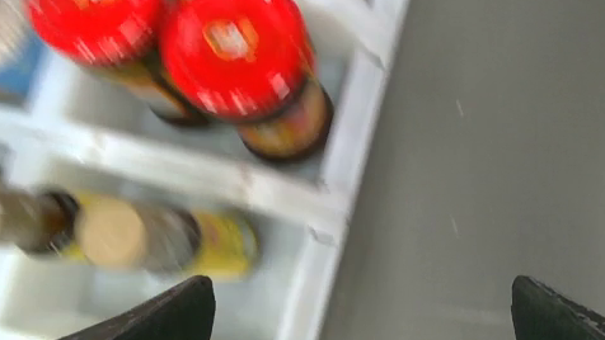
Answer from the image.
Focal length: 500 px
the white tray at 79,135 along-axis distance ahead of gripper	5 inches
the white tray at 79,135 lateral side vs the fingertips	Left
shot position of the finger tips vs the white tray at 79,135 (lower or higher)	Lower
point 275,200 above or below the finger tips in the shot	Above
